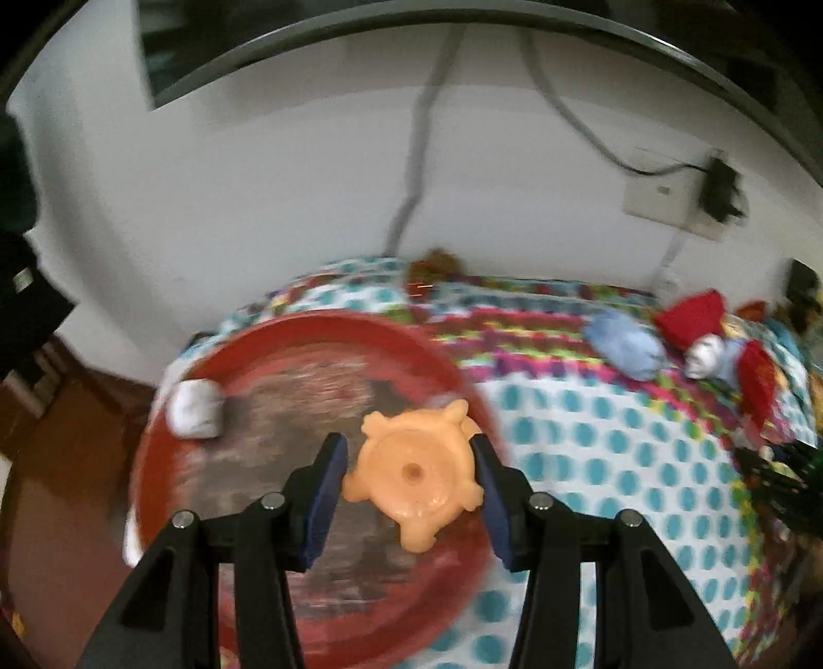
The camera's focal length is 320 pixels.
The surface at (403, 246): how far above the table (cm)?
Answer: 3.4 cm
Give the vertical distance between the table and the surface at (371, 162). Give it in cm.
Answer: 15.0 cm
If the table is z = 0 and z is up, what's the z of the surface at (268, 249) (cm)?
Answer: 3.6 cm
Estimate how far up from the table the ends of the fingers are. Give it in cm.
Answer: 12.0 cm
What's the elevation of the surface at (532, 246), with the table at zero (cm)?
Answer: 4.6 cm
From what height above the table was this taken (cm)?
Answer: 24.1 cm
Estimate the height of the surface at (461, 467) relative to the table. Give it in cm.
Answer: 13.8 cm
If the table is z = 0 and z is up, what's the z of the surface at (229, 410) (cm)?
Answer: 0.0 cm
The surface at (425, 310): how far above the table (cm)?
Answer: 0.0 cm
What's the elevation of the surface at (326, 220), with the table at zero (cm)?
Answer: 7.6 cm
